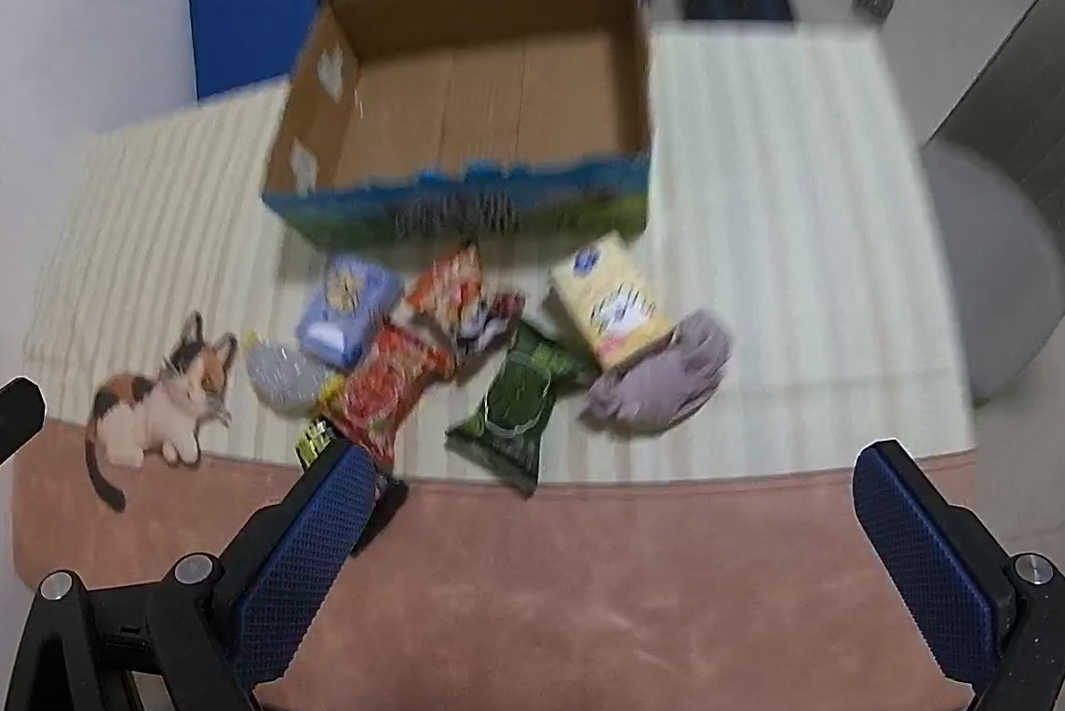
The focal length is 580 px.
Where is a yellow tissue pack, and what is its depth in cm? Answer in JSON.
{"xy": [615, 308], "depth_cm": 44.7}
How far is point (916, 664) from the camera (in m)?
0.357
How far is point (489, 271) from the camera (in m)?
0.512
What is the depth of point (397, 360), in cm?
45.4
